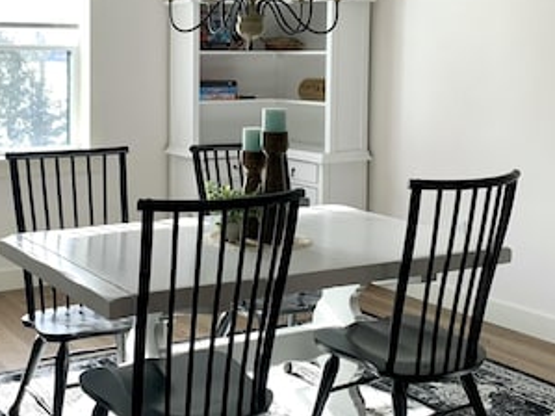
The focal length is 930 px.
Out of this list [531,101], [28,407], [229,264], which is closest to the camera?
[229,264]

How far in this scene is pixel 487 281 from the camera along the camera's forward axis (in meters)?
2.86

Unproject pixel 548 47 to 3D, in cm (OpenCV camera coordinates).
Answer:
(127, -76, 443)

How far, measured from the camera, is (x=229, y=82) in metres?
5.71

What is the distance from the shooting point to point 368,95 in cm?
545

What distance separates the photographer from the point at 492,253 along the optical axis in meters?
2.88

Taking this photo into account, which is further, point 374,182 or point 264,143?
point 374,182

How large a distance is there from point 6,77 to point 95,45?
1.81 ft

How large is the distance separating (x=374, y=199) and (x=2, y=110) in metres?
2.21

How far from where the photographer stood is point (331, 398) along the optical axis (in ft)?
11.5

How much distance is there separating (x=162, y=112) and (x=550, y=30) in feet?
7.72

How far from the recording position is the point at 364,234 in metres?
3.35

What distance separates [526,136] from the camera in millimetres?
4597

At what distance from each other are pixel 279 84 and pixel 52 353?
2.58 meters

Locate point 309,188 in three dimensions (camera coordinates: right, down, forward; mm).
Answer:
(178, -116, 5387)

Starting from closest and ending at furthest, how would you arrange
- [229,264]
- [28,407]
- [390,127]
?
[229,264], [28,407], [390,127]

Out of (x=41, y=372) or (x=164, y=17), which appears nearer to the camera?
(x=41, y=372)

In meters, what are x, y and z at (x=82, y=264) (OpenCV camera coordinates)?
(-0.58, 0.17, 2.77)

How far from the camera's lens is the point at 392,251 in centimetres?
307

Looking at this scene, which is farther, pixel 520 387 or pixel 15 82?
pixel 15 82

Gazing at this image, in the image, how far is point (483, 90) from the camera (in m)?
4.77

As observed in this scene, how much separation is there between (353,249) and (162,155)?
2.82 m

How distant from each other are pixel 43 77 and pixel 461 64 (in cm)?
233
